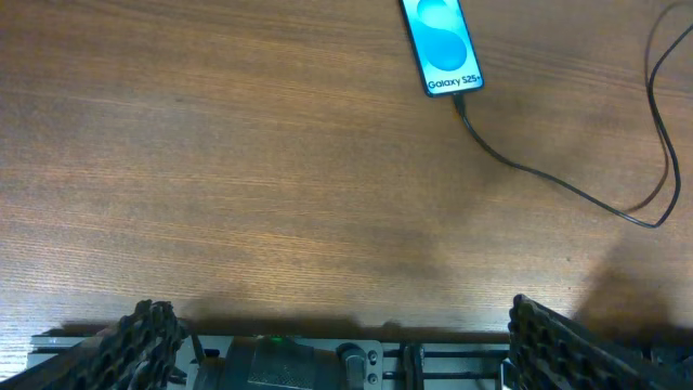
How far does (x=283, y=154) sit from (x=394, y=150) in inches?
4.86

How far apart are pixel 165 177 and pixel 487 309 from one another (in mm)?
365

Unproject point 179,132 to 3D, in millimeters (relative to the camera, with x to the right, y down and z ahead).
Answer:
(-172, -65, 359)

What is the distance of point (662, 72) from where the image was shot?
0.488 m

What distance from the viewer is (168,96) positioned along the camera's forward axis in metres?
0.363

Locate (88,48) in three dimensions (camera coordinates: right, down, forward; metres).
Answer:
(-0.267, -0.152, 0.358)

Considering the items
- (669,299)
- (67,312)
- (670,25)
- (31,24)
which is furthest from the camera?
(670,25)

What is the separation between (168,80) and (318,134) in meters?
0.167

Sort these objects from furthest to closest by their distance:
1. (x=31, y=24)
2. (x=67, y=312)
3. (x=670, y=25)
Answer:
(x=670, y=25)
(x=31, y=24)
(x=67, y=312)

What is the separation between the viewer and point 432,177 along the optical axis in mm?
398

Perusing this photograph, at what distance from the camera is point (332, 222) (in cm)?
36.9

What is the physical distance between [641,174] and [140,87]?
23.91 inches

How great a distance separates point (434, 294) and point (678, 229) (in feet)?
1.125

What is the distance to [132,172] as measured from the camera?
344mm

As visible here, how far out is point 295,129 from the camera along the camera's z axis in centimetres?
38.0

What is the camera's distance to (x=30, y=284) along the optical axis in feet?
1.025

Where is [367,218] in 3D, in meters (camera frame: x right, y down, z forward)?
(0.022, 0.024, 0.376)

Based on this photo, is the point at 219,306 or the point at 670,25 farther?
the point at 670,25

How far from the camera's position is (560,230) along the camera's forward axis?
0.414m

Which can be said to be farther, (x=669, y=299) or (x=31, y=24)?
(x=669, y=299)

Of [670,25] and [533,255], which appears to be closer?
[533,255]

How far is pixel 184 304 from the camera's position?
1.085 feet

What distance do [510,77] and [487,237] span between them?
0.681 ft
